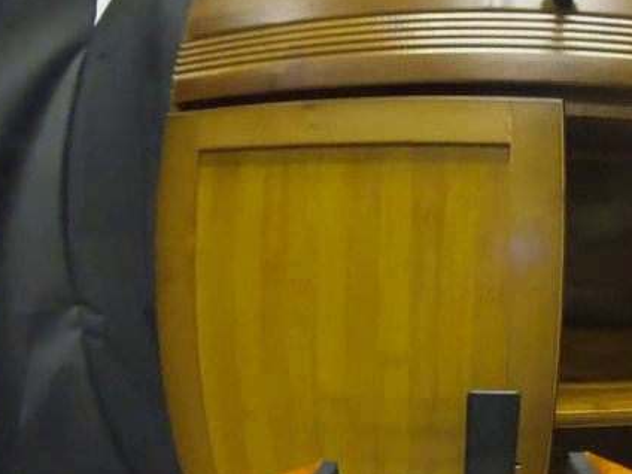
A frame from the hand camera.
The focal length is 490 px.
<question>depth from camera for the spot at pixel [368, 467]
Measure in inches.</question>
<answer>Looking through the camera, the spot at pixel [368, 467] is about 11.2 inches away.</answer>
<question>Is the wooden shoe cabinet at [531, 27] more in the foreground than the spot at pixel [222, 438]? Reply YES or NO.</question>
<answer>YES.</answer>
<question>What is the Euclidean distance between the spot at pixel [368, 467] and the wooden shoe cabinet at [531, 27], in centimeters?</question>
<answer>The real-world distance between the spot at pixel [368, 467] and the wooden shoe cabinet at [531, 27] is approximately 34.5 centimeters.</answer>
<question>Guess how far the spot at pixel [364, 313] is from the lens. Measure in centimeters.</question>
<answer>The depth of the spot at pixel [364, 313] is 28.5 centimeters.</answer>
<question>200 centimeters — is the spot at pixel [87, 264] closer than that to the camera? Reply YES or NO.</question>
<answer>YES.</answer>
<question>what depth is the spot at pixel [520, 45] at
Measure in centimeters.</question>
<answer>The distance from the camera to the spot at pixel [520, 45] is 25.4 centimeters.</answer>
